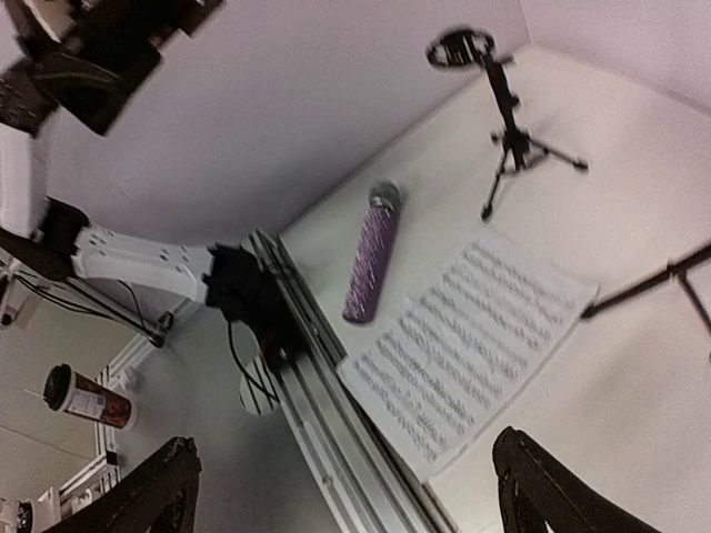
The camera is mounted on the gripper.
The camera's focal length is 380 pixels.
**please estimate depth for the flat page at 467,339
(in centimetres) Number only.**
44.6

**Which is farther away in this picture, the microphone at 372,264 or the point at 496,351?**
microphone at 372,264

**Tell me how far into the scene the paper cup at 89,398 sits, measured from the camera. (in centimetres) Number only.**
55.6

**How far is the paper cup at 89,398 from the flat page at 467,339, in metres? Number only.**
0.641

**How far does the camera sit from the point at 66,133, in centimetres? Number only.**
45.1

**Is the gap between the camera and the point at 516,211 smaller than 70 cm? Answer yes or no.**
yes

